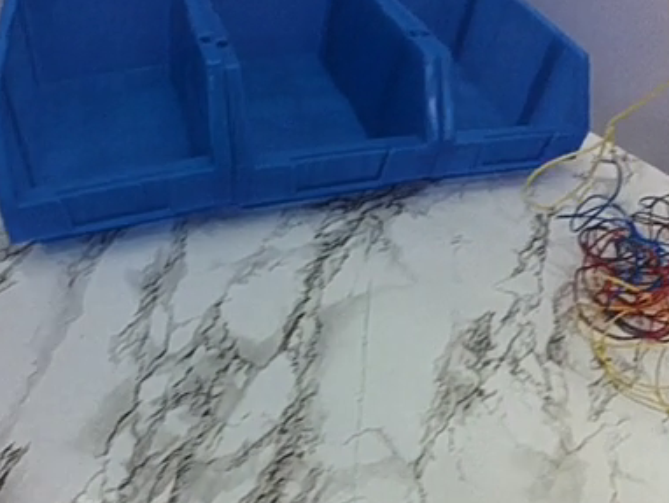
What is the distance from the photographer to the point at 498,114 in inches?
22.05

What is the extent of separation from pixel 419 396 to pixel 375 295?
79 mm

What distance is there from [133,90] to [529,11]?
36.8cm

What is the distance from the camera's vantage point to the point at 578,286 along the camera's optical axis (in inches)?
16.57

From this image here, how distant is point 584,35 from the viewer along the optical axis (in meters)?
0.577

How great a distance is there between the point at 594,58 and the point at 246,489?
21.98 inches

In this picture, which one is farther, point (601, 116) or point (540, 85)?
point (601, 116)

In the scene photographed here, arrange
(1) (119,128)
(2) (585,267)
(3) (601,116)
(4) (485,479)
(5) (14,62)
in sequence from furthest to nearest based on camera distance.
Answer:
1. (3) (601,116)
2. (1) (119,128)
3. (2) (585,267)
4. (5) (14,62)
5. (4) (485,479)

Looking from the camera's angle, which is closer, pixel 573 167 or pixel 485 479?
pixel 485 479

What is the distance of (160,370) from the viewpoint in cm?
33.2

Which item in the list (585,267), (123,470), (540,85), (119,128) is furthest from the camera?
(540,85)

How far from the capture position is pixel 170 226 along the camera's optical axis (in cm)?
40.9

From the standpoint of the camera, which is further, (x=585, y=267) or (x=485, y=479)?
(x=585, y=267)

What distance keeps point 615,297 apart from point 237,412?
0.290 metres

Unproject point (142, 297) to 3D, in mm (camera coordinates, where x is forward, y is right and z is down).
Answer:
(366, -123, 29)

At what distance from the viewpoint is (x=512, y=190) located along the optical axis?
19.12 inches

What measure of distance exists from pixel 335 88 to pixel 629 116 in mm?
335

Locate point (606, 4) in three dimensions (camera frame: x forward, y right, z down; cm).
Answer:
(54.2, 28.3, -26.4)

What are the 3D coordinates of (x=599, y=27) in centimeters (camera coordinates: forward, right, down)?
(56.1, 28.2, -24.4)

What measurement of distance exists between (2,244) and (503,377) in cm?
35.5

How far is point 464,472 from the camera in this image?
31.2cm

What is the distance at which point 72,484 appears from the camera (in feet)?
0.909

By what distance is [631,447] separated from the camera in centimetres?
33.2
